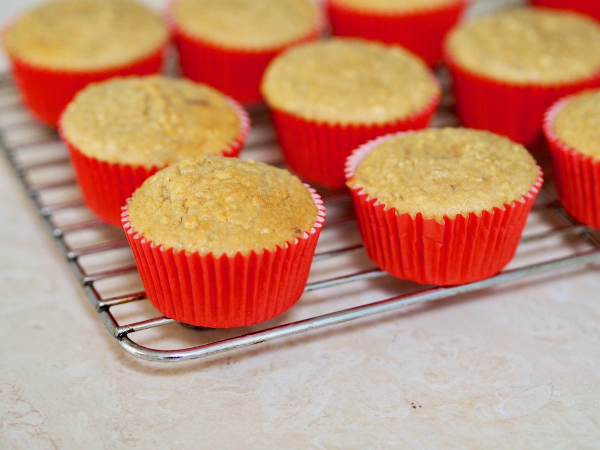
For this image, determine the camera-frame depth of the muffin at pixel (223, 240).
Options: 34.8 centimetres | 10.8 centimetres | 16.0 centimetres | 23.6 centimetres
34.8 centimetres
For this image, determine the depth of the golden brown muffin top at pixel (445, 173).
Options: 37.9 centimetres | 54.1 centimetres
37.9 centimetres
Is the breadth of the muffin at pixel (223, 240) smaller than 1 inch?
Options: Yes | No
No
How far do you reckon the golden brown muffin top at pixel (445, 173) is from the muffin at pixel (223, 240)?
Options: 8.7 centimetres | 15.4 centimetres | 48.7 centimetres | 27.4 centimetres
8.7 centimetres
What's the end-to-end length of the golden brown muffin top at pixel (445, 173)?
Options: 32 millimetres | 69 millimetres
69 millimetres
